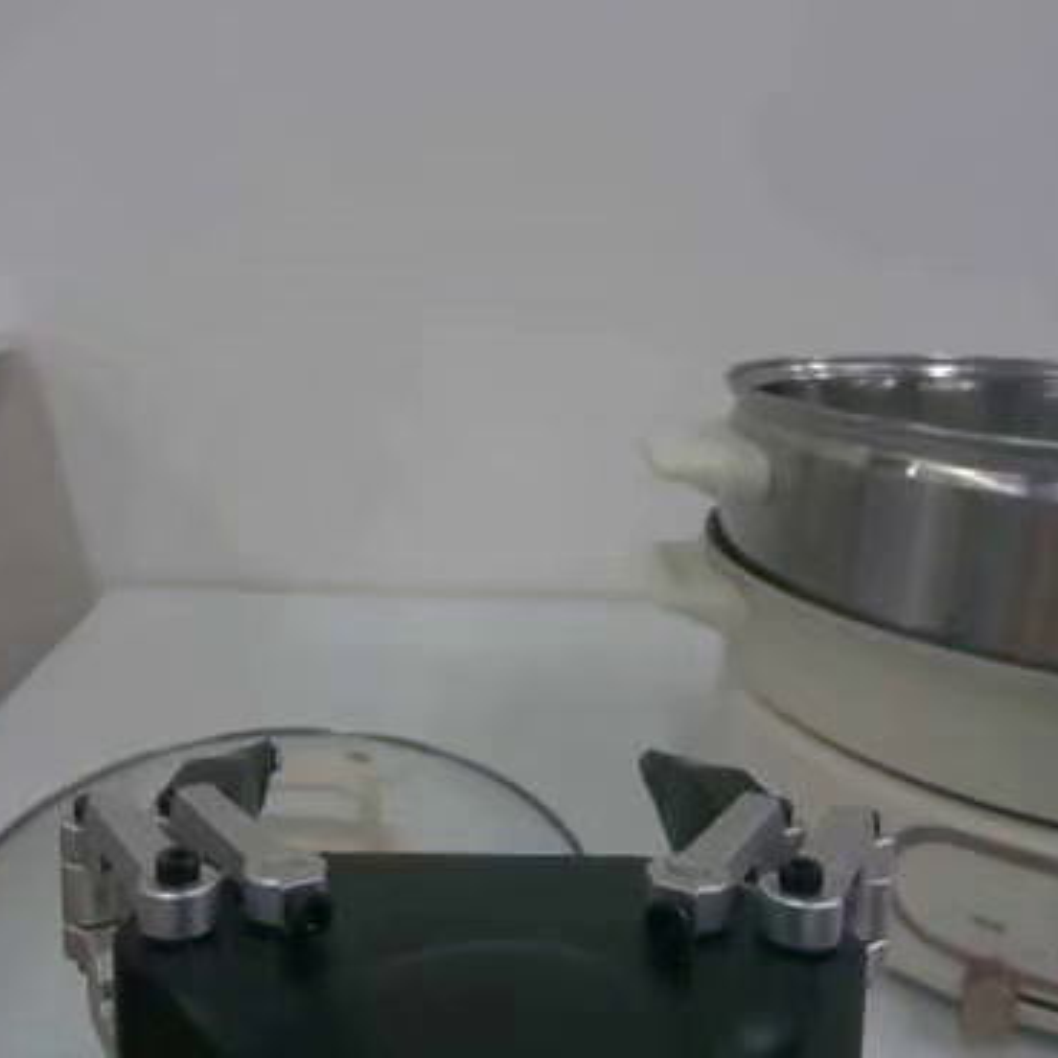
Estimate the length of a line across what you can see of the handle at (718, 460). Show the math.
True span ~ 4.5 cm
Edges: (651, 465), (766, 458)
Span in the image = sqrt((766 - 651)**2 + (465 - 458)**2) = 115 px
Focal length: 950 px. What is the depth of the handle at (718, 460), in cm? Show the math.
Distance from the camera = focal length * true span / span in the image = 950 * 4.5 / 115 = 37.2 cm
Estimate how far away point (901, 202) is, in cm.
69.6
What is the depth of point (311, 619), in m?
0.715
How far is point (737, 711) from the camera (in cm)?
42.0
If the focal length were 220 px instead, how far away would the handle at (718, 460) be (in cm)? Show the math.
Distance from the camera = focal length * true span / span in the image = 220 * 4.5 / 115 = 8.6 cm
